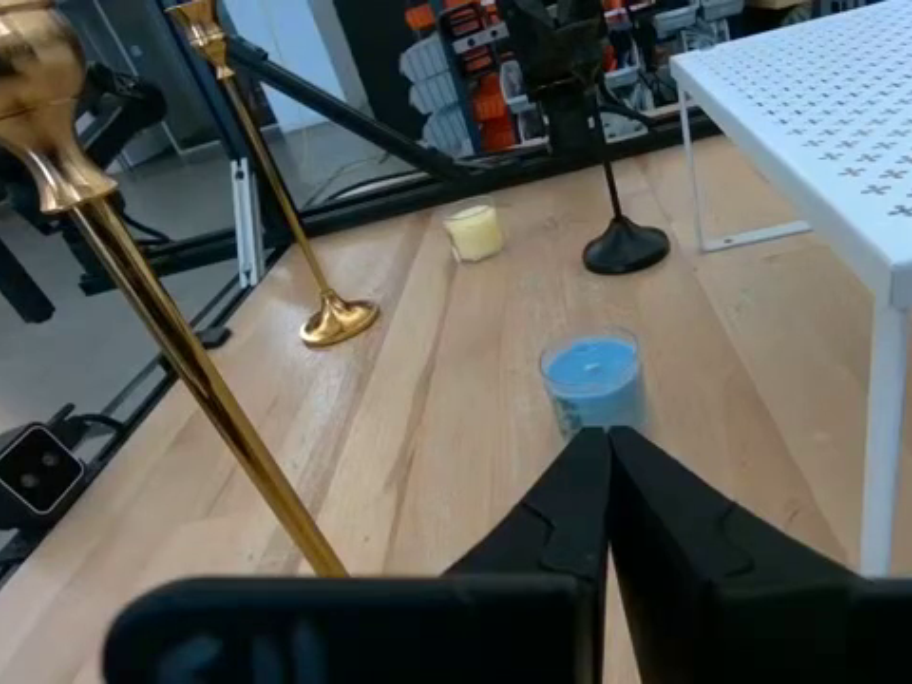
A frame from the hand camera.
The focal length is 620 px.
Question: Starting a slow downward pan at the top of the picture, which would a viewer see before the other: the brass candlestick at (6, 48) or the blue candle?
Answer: the brass candlestick

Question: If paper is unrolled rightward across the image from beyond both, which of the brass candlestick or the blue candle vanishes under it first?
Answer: the brass candlestick

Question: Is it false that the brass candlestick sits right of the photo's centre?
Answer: yes

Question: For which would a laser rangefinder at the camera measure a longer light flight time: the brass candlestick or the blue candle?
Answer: the blue candle

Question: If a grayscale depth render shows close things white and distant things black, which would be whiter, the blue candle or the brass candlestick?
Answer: the brass candlestick

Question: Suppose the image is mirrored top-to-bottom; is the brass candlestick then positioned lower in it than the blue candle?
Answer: yes

